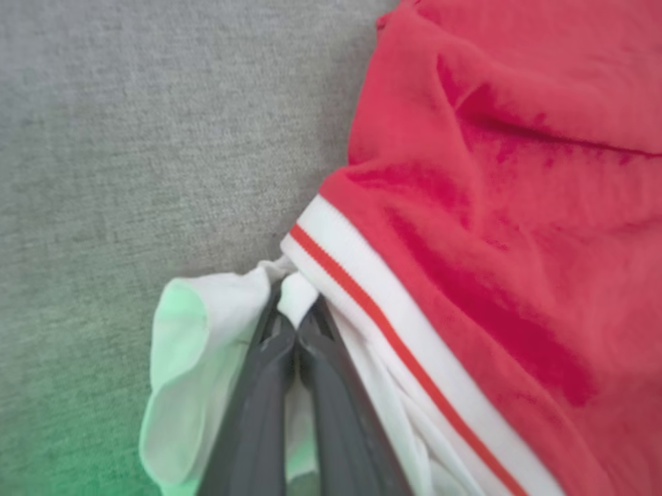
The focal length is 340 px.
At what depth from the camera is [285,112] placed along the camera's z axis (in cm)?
10.7

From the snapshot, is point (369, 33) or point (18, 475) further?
point (369, 33)

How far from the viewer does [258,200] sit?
0.320 feet

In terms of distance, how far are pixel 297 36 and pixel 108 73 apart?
63 mm

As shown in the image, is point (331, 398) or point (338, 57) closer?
point (331, 398)

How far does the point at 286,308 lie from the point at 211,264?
0.024 m

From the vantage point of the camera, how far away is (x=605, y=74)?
0.149m

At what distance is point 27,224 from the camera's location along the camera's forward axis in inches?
3.04

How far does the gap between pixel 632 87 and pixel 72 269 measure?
220 millimetres

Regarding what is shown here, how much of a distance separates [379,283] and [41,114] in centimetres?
10.5

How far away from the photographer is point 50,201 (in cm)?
8.0

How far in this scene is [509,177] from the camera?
0.407ft

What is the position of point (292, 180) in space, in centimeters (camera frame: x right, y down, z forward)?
(-1.2, -2.1, 10.2)

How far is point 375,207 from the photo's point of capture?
0.323 ft

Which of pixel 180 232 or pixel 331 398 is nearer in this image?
pixel 331 398

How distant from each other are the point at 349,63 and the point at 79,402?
130 mm

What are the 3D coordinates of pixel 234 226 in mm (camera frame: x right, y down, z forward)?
(-28, -6, 94)

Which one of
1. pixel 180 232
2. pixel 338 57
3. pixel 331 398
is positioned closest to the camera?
pixel 331 398

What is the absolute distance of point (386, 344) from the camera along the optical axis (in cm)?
9.2

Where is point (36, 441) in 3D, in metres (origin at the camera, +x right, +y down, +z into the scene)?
(-0.068, 0.045, 0.070)

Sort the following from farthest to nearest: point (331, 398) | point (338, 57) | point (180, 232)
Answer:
point (338, 57) → point (180, 232) → point (331, 398)

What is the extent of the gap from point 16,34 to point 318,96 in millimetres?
94

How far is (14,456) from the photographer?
0.224ft
